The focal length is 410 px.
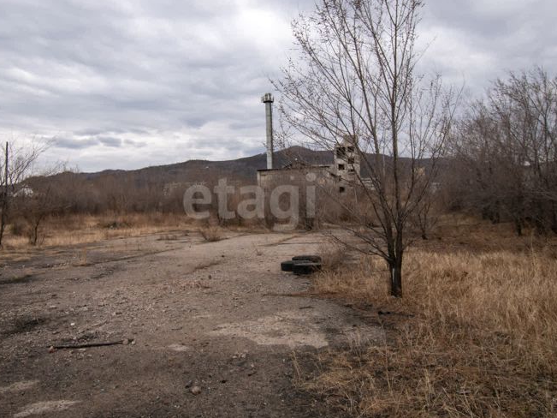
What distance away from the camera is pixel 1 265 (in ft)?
33.4

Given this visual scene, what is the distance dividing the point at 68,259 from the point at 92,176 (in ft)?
126

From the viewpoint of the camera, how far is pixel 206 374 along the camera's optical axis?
3525 mm

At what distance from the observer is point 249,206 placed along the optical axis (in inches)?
960

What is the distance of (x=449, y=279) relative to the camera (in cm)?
688

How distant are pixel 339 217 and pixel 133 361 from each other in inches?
145

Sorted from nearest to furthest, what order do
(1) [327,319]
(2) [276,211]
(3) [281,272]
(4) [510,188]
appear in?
(1) [327,319]
(3) [281,272]
(4) [510,188]
(2) [276,211]

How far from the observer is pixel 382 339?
14.2 ft

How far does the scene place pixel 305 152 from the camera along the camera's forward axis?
6.22m

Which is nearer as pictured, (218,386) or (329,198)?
(218,386)

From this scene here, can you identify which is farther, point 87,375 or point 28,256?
point 28,256

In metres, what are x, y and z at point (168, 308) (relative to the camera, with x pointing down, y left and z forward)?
(1.41, 1.56, 5.75)

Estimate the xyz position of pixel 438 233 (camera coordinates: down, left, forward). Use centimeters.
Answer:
(98, -642, 1708)

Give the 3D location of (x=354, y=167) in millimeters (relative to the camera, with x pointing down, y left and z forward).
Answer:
(-588, -1064, 5880)

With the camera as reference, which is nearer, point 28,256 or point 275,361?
point 275,361

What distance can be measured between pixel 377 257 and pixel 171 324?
20.5 ft

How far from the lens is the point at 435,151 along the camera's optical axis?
5943 millimetres

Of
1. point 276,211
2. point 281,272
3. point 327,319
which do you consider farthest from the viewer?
point 276,211

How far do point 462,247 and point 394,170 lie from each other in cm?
838

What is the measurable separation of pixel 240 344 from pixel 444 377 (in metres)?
1.93

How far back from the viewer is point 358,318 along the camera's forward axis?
5.21 meters

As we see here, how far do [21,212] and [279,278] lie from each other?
1629cm

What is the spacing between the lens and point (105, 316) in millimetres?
5400
